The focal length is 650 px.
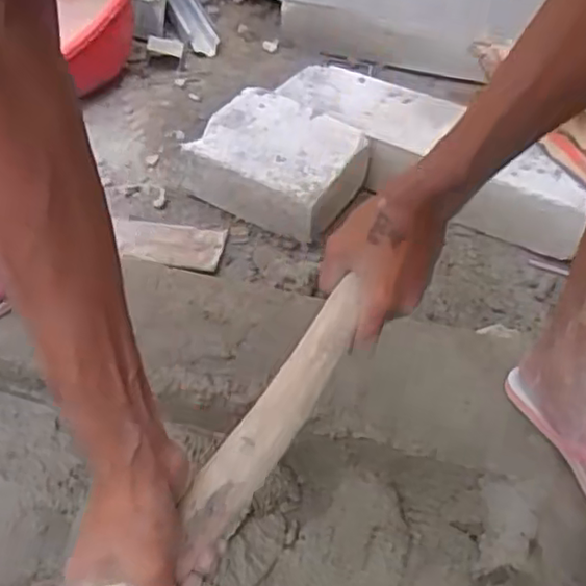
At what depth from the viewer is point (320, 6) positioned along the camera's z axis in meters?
1.484

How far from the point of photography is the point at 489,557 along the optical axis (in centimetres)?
63.0

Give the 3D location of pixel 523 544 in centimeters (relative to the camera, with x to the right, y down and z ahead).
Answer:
(23.4, 25.6, 62.1)

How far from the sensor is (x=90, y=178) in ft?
1.192

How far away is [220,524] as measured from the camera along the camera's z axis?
409 mm

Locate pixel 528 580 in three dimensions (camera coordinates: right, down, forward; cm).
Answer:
(23.5, 28.7, 60.4)

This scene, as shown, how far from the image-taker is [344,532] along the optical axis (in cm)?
68.4

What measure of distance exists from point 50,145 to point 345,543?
513 mm

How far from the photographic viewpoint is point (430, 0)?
138.6cm

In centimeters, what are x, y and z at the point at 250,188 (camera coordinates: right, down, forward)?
(-6.4, -15.0, 103.5)

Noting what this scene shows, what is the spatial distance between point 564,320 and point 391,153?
0.567 m

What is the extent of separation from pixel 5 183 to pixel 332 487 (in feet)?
1.683

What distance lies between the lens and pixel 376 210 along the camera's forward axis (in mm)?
501

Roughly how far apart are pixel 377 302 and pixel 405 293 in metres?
0.023

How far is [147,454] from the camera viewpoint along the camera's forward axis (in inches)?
14.70

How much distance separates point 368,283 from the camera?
0.494 metres
